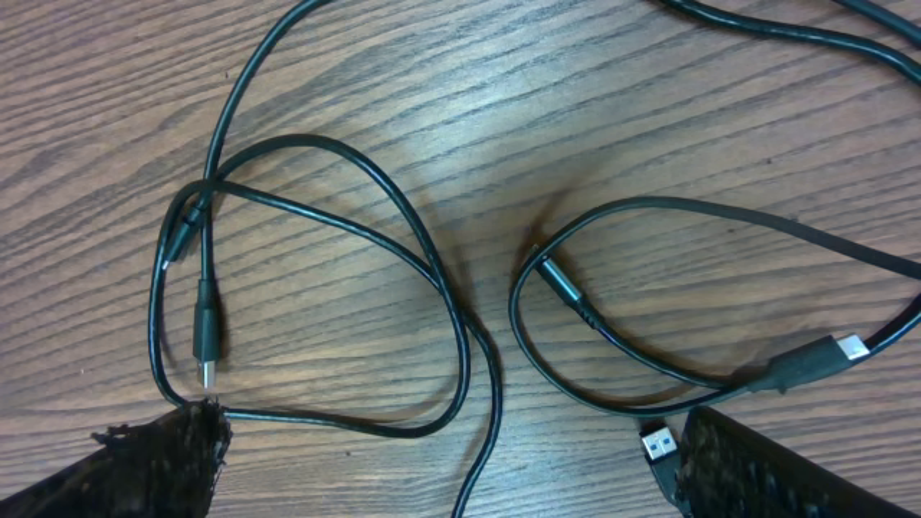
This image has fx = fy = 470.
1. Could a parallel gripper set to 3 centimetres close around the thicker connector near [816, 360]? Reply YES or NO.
YES
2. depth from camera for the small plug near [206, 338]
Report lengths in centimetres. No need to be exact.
21
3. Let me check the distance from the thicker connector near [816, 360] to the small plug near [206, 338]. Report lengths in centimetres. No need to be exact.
25
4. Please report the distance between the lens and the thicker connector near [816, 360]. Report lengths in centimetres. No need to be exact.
17
